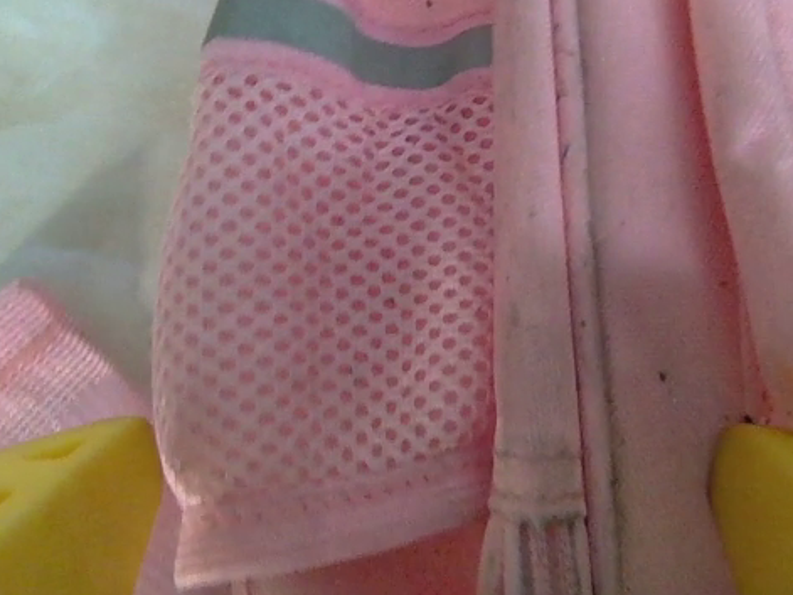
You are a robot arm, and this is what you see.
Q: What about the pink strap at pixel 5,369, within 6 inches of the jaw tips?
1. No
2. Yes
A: 2.
